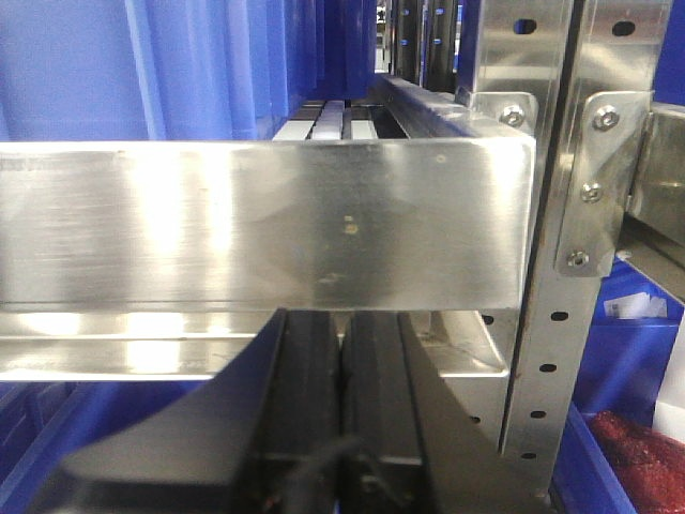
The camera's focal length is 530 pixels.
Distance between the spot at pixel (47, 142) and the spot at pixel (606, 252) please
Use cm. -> Around 31.8 cm.
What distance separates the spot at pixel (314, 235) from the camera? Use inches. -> Roughly 7.7 in from the viewpoint.
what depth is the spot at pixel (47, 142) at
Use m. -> Around 0.213 m.
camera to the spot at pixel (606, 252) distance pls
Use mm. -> 338 mm.
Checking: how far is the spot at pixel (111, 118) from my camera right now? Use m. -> Maybe 0.233 m.
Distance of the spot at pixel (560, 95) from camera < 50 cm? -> Yes.
